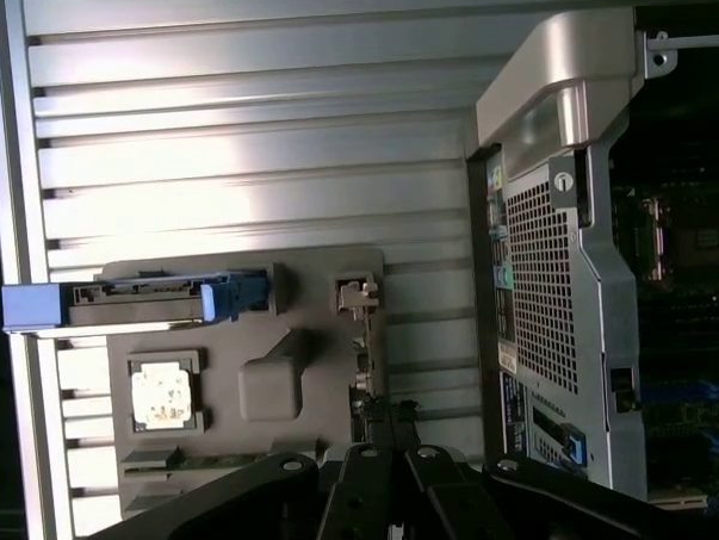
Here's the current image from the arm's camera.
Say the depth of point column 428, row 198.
Around 37.0cm.

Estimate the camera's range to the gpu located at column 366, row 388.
Around 28.9cm.

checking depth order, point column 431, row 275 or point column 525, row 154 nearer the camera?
Point column 525, row 154.

